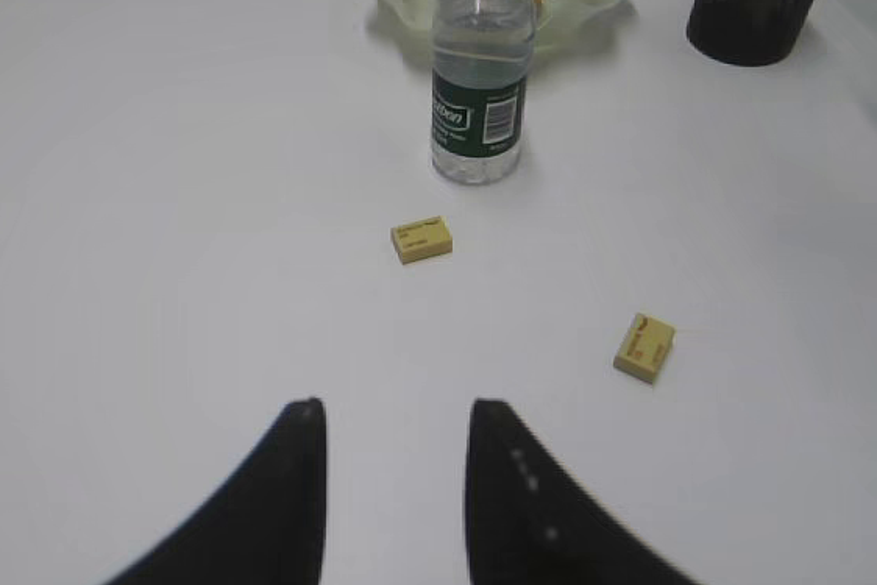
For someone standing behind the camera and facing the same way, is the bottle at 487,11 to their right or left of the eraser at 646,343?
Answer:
Left
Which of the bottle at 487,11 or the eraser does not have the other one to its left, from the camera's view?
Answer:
The bottle
